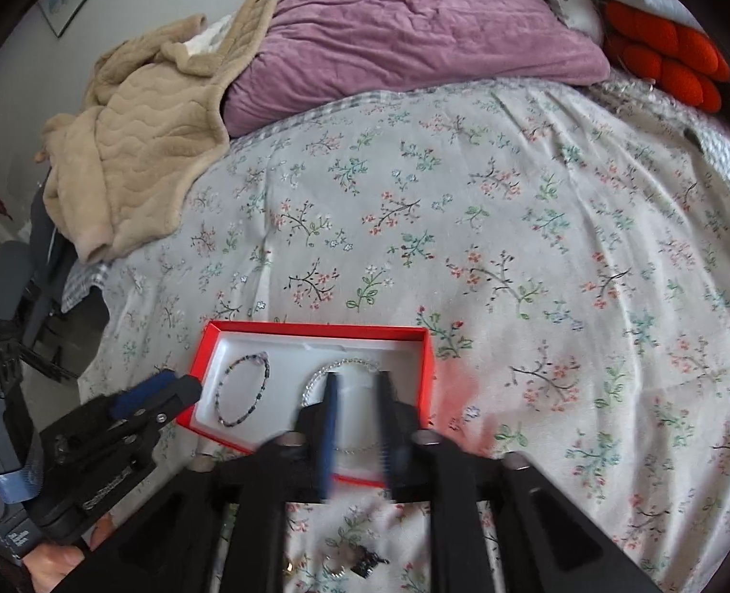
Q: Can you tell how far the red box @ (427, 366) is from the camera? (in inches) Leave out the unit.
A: 7
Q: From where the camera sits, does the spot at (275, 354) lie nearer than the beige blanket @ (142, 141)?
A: yes
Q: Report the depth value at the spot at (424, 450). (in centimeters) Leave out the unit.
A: 7
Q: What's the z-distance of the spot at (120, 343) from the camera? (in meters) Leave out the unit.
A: 0.38
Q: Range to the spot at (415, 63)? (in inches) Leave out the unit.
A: 15
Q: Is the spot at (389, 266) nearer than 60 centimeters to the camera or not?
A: yes
